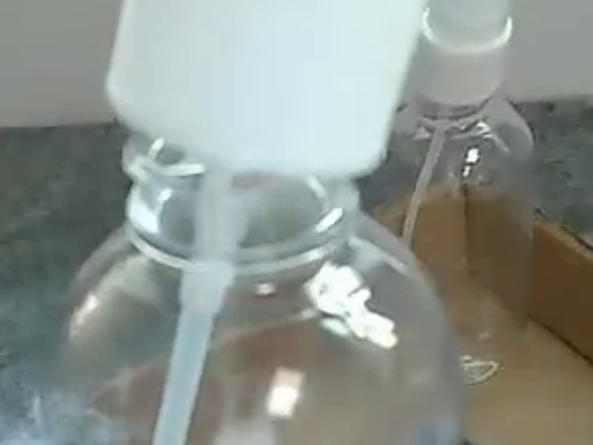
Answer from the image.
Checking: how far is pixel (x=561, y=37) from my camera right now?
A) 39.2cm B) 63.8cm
A
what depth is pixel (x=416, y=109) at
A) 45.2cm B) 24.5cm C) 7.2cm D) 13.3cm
B
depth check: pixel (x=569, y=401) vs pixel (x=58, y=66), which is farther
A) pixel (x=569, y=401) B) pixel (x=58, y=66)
B
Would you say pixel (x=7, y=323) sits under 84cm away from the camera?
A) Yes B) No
A
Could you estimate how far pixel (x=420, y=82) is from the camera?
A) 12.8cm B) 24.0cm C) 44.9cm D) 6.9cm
B
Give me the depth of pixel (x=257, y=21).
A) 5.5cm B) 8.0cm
B
